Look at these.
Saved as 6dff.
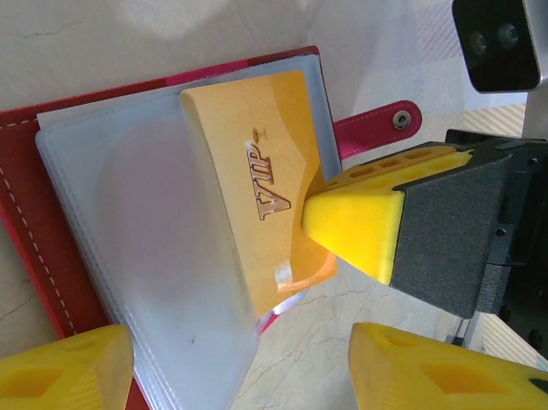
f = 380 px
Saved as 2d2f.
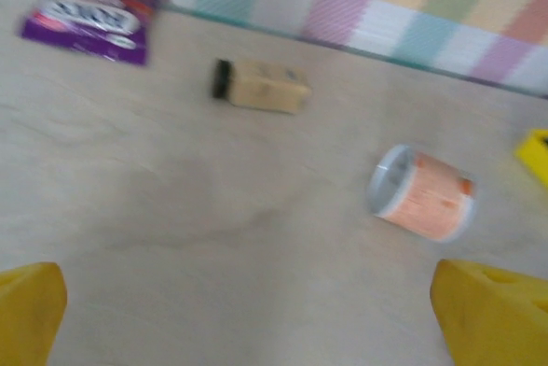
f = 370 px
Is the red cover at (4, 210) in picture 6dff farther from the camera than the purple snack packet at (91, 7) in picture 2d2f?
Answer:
No.
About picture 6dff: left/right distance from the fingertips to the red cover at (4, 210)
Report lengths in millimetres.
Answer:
51 left
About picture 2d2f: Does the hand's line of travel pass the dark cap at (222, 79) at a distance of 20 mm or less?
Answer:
No.
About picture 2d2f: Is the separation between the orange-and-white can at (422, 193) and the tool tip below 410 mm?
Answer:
Yes.
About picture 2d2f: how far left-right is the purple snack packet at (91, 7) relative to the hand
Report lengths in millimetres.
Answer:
174 left
